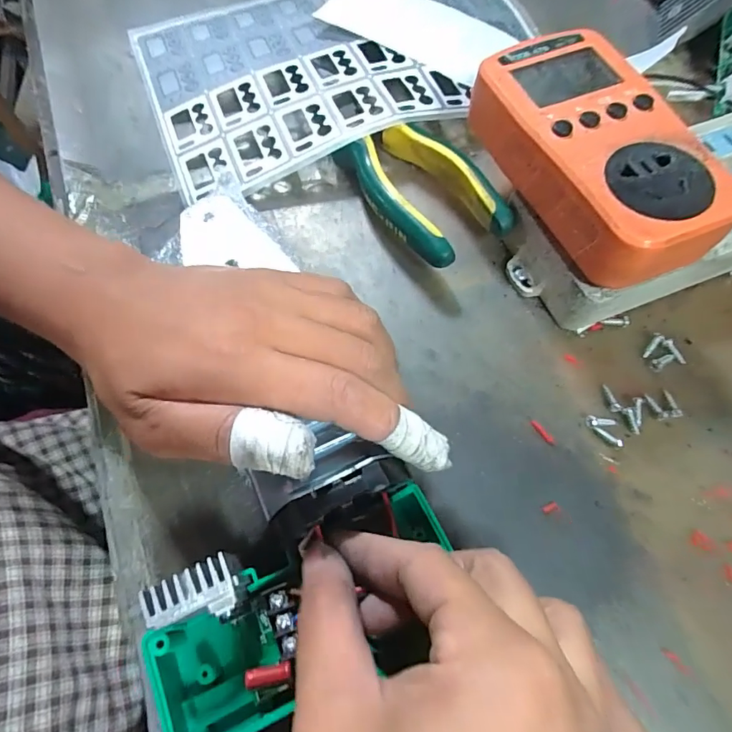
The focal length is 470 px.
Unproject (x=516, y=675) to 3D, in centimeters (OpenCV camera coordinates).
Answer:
(3.3, 6.8, 10.5)

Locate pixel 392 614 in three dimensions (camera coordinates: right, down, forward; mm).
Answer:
(8, 83, 159)

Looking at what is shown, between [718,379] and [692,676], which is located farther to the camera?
[718,379]

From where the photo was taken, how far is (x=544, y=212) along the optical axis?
22.3 cm

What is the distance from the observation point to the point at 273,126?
281mm

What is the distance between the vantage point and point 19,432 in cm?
32.7

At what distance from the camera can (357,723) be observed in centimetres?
11.1

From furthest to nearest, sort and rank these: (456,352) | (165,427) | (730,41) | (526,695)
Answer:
1. (730,41)
2. (456,352)
3. (165,427)
4. (526,695)

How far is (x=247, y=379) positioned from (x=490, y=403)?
0.123 m

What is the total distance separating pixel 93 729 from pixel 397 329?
0.269 m

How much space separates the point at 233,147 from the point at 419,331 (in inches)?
6.27

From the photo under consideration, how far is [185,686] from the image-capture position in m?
0.178

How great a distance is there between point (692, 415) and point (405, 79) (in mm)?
243

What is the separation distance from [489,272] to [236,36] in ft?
0.785

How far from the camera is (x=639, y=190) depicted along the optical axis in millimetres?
197

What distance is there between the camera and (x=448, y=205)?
10.97 inches

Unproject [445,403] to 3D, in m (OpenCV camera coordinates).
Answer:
(0.038, 0.018, 0.231)

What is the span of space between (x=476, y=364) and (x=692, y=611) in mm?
135

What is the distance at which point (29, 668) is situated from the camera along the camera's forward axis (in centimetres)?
22.8

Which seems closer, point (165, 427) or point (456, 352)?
point (165, 427)

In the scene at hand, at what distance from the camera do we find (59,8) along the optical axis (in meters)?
0.349

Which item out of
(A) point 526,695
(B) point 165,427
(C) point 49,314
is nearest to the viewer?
(A) point 526,695

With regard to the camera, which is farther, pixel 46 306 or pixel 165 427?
pixel 46 306
